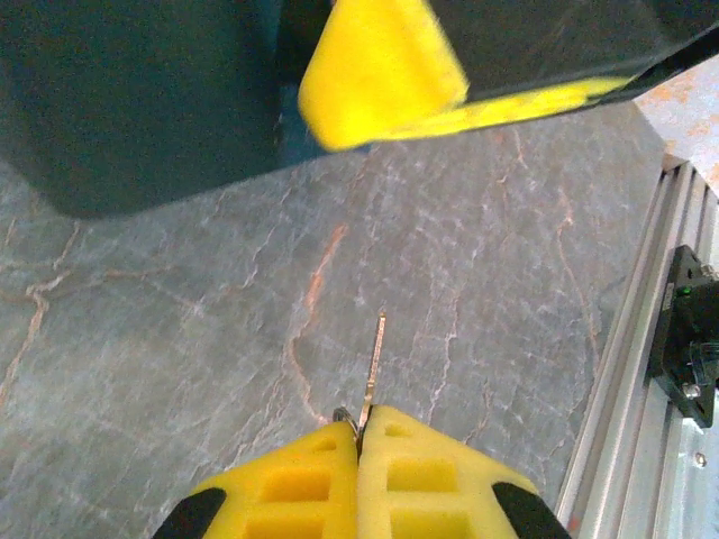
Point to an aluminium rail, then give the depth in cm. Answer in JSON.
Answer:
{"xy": [629, 382], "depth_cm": 32.5}

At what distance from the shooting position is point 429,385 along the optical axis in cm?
22.4

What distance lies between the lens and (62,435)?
0.455 ft

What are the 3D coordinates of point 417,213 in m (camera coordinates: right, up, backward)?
(0.038, 0.034, -0.267)

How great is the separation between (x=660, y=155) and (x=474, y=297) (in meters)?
0.451

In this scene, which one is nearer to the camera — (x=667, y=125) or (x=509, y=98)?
(x=509, y=98)

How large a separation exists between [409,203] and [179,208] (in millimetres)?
134

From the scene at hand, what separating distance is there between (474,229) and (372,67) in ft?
0.718

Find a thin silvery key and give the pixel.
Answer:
(375,358)

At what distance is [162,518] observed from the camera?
0.145 meters

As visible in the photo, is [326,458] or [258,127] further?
[258,127]

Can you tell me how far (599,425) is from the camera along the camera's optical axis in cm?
28.7

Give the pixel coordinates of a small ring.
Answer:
(345, 418)

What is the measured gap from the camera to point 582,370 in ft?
0.978

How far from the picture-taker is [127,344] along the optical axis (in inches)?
6.22

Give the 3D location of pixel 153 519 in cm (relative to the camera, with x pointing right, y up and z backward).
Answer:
(-6.6, -8.2, -14.3)

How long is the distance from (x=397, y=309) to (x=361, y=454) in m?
0.159

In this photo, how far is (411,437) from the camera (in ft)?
0.260

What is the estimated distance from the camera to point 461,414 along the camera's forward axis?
228 millimetres

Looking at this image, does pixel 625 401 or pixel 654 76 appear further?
pixel 625 401
